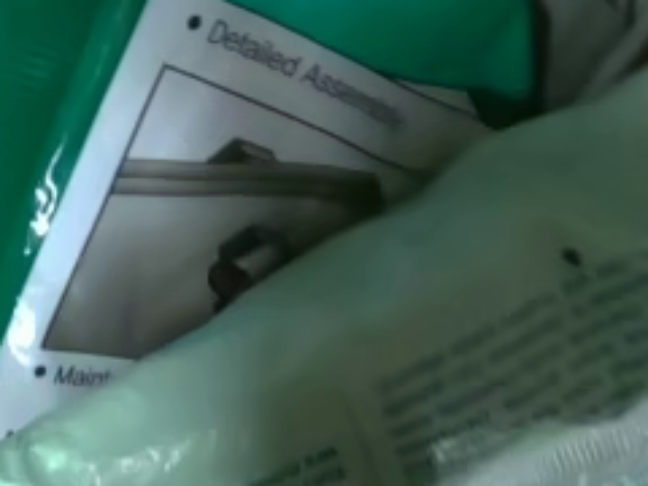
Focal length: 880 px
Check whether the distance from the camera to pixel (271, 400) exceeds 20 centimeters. no
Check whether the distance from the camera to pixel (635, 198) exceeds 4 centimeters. yes
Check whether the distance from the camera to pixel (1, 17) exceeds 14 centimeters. no
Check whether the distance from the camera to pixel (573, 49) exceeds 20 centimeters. no
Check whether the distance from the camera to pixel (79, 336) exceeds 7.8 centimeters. yes
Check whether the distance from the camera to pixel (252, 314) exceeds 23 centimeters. no
